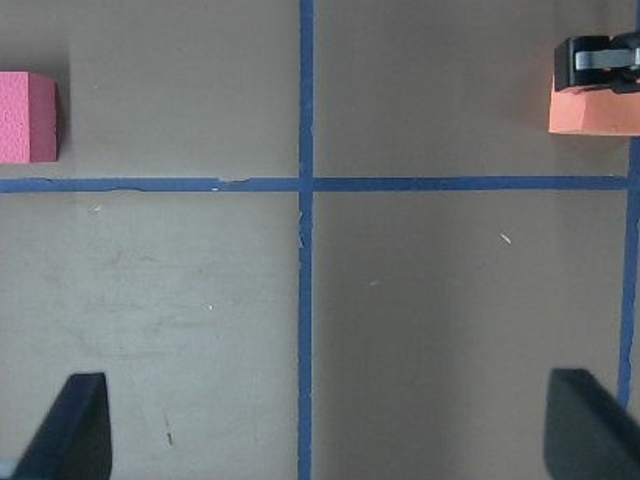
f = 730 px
For avoiding the orange block at 595,112, which lateral direction is correct for the gripper?
Left.
With this view, which vertical direction should the gripper go to line up with the orange block at 595,112?
Up.
